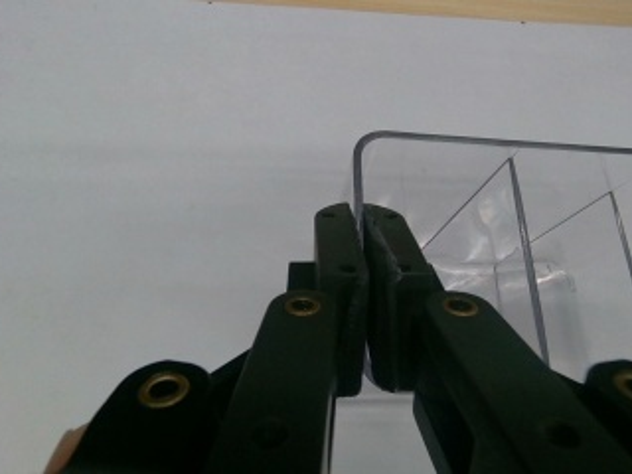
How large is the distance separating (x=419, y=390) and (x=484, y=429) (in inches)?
1.04

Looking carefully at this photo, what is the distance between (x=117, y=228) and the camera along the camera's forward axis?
204mm

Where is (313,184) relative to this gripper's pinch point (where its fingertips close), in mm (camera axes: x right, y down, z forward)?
(-14, -29, 109)

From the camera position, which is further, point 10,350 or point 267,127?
point 267,127

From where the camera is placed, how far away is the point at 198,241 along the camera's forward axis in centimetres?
20.5

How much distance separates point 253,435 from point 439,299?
41mm

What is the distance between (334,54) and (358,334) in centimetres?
20.8

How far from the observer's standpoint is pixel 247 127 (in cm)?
22.8

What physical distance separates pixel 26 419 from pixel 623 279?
28.3 centimetres

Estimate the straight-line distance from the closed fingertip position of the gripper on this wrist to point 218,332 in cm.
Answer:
10.6

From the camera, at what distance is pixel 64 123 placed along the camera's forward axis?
221mm

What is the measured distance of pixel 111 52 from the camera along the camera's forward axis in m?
0.238

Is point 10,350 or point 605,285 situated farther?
point 605,285

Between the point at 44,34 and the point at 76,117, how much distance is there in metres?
0.059

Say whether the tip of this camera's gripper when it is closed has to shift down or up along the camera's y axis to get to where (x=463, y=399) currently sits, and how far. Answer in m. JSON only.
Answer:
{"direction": "down", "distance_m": 0.021}

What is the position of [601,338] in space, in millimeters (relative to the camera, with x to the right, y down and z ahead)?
(140, 50, 205)

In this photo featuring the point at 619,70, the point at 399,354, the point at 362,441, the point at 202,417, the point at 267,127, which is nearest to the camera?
the point at 202,417

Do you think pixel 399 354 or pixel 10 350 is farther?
pixel 10 350

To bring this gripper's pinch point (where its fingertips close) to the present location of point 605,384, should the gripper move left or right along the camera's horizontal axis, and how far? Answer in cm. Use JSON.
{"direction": "right", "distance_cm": 2.8}

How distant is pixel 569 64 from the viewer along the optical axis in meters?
0.262

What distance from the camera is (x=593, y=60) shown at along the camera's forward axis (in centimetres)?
26.5

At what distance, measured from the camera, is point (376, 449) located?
18.1cm

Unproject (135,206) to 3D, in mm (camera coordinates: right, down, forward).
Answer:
(-87, -15, 209)

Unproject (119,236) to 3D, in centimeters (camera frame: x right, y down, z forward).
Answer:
(-9.2, 0.0, 20.3)

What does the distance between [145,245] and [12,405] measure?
0.082 m

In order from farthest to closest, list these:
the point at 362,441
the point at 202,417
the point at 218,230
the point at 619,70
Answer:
the point at 619,70 > the point at 218,230 > the point at 362,441 > the point at 202,417

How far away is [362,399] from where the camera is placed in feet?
0.613
